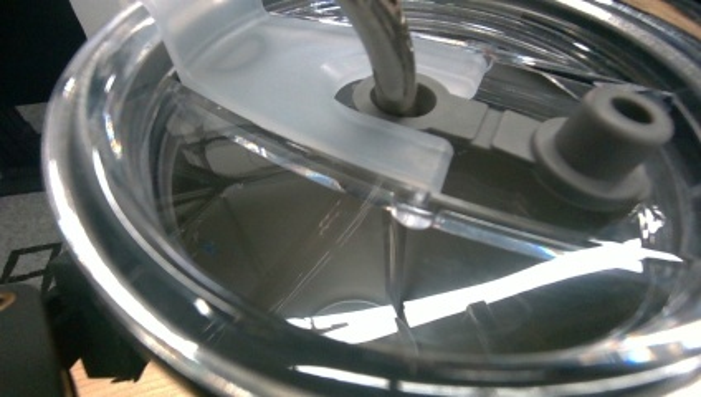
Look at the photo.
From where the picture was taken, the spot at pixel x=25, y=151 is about 1130 mm away.
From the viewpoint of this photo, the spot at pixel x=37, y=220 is 1041 mm away.
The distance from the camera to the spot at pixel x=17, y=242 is 999 mm.
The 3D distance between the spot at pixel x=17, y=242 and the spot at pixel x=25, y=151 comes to 318 mm.
